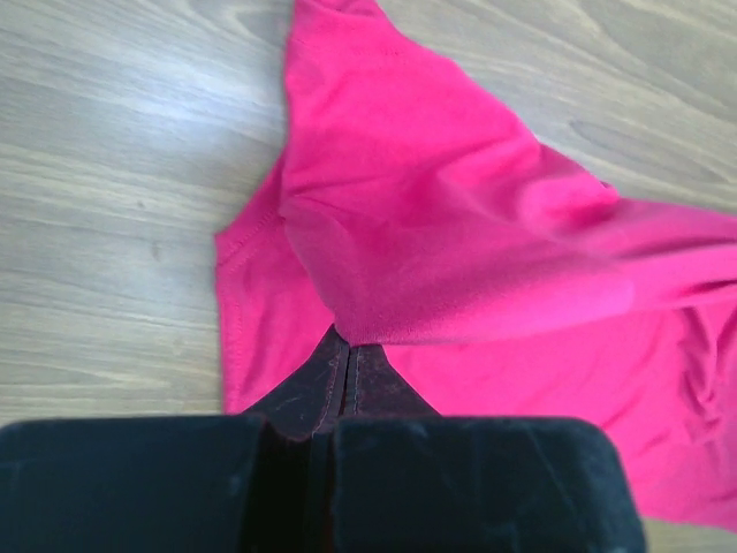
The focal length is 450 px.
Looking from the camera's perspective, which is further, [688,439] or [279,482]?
[688,439]

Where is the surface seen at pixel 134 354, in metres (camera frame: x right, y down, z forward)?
(-0.140, 0.042, 0.264)

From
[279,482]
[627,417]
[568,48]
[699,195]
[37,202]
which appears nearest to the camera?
[279,482]

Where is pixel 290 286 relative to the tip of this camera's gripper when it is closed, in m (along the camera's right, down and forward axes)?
(-0.043, -0.014, 0.123)

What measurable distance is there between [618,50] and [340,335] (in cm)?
29.4

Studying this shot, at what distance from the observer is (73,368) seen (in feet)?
0.843

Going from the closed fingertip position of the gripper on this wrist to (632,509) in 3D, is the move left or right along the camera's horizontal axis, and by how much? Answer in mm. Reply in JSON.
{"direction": "right", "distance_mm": 23}

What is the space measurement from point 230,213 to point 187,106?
6.0 centimetres

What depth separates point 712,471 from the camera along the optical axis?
1.445 feet

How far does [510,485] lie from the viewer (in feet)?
0.100

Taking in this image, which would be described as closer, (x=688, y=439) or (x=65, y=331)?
(x=65, y=331)

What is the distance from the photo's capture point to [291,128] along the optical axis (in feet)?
0.819

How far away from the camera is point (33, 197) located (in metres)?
0.229

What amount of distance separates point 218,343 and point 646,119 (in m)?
0.330

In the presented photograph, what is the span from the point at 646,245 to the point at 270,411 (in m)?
0.306

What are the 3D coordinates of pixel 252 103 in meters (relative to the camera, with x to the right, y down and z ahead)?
(-0.065, -0.098, 0.245)

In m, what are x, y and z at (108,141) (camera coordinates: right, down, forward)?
(-0.136, -0.074, 0.231)

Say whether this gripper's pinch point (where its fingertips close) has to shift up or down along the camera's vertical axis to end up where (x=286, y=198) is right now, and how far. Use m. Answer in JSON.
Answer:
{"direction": "up", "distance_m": 0.063}

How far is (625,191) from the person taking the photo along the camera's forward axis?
0.328 meters

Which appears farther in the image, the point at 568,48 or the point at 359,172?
the point at 568,48

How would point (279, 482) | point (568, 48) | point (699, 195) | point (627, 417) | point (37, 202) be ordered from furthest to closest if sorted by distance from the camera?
1. point (627, 417)
2. point (699, 195)
3. point (568, 48)
4. point (37, 202)
5. point (279, 482)

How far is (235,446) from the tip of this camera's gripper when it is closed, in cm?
11.6

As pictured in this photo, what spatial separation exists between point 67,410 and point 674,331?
1.464 ft

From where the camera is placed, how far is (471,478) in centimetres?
3.1

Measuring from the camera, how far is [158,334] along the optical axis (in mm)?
265

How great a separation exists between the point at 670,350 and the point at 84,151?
0.446 m

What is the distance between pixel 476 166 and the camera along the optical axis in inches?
10.68
